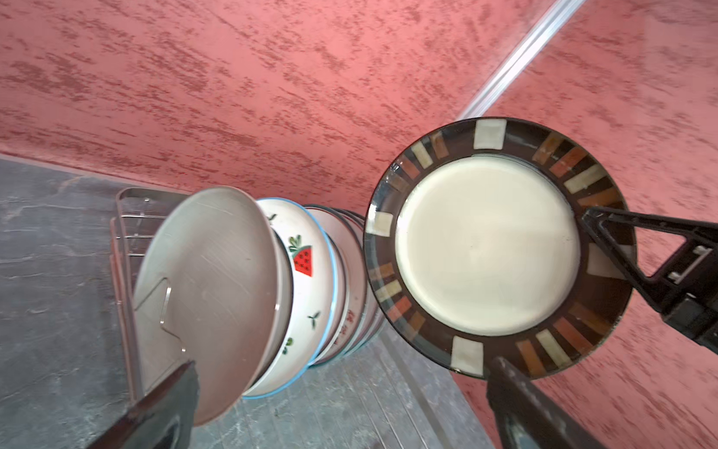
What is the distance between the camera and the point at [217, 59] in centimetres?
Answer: 40.4cm.
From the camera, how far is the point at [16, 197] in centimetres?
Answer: 32.4cm.
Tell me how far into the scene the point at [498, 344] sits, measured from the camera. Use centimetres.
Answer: 26.9cm.
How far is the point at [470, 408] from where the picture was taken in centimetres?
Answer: 66.9cm.
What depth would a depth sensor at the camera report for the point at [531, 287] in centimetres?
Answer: 27.0cm.
